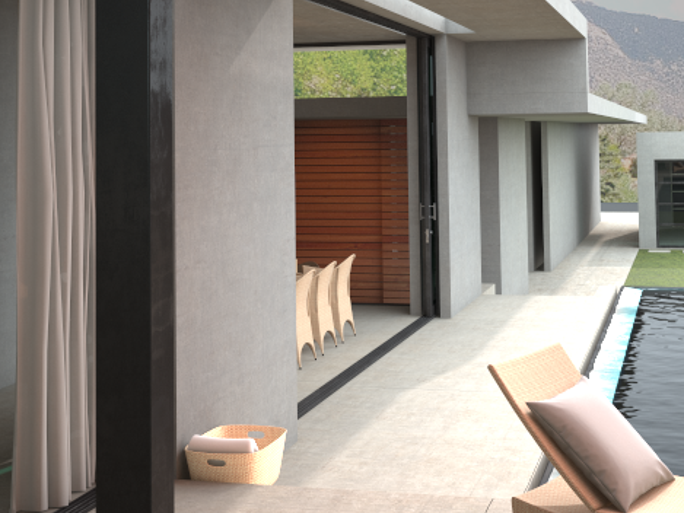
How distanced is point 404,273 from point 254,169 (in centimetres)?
1161

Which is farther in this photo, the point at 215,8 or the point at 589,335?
the point at 589,335

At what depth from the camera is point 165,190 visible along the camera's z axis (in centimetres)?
273

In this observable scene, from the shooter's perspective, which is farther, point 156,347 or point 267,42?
point 267,42

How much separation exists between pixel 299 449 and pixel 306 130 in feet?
37.5

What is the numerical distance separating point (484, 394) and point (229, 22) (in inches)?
171

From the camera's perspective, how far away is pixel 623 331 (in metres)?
13.9

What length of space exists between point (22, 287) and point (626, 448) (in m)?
2.92

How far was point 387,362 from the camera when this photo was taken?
12267 millimetres

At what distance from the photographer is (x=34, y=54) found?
625 centimetres

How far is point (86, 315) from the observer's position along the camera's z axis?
22.5 ft

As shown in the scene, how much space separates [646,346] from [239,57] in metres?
6.63

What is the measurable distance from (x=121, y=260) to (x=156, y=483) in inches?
18.0

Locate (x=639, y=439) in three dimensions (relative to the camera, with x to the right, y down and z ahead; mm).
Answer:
(1282, 775, 5757)

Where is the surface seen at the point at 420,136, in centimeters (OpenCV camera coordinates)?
(91, -139, 1491)

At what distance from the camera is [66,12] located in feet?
21.1

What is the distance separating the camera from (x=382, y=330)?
553 inches

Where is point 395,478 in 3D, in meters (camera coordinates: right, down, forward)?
(0.33, 1.34, 8.21)

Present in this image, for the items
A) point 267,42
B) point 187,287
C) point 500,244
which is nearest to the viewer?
point 187,287

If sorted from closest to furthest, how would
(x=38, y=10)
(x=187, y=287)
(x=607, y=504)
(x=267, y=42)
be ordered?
(x=607, y=504) → (x=38, y=10) → (x=187, y=287) → (x=267, y=42)

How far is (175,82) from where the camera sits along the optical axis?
6.90 metres

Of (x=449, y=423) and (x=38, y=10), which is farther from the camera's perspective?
(x=449, y=423)

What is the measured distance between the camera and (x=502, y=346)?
13.1 m
